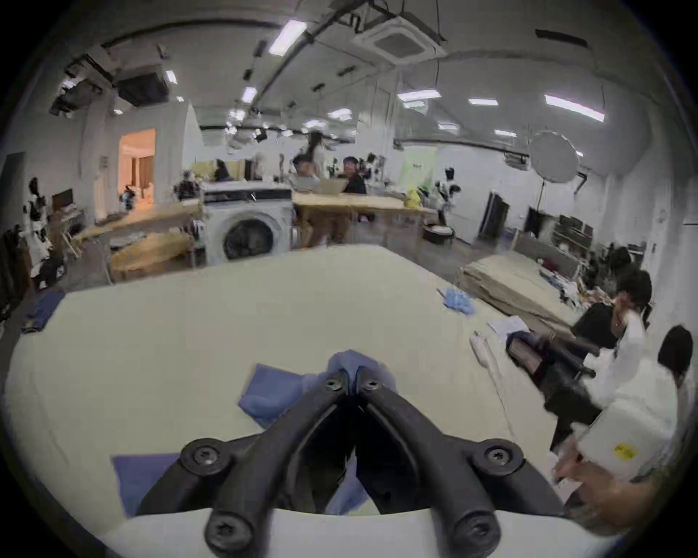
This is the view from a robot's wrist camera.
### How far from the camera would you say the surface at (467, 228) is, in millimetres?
4373

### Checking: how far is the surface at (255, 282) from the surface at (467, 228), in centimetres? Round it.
503

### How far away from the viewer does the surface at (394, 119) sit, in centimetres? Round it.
543

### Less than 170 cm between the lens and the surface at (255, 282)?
Yes.

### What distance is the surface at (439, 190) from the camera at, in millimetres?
3347

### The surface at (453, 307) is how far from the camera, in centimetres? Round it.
69

